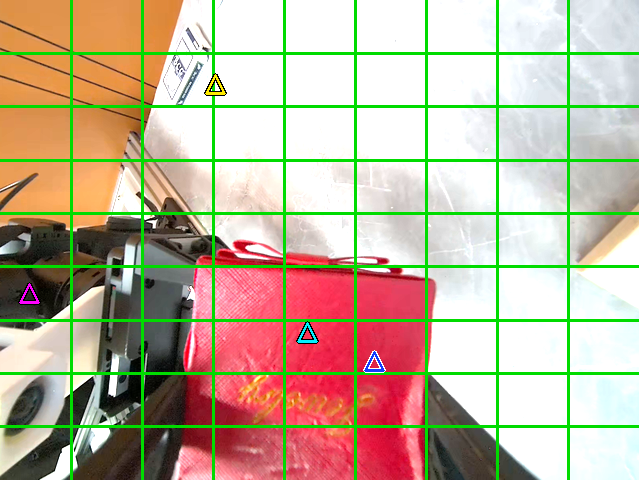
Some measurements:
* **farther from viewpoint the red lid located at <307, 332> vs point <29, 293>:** point <29, 293>
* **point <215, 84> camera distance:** 39.8 centimetres
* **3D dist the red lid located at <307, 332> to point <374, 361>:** 2.2 centimetres
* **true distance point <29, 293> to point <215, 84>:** 34.7 centimetres
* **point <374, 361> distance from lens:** 8.6 centimetres
